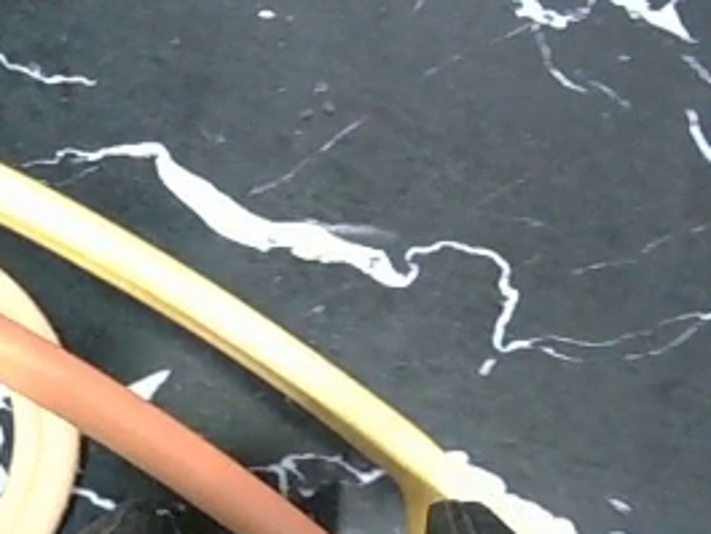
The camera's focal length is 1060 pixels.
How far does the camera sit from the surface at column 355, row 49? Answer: 19.4 centimeters
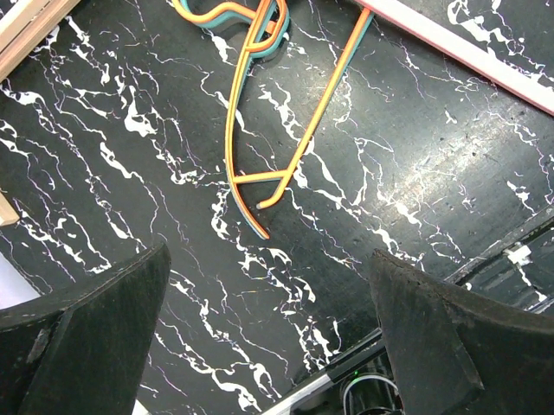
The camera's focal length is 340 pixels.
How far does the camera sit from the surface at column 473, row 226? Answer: 35.0 centimeters
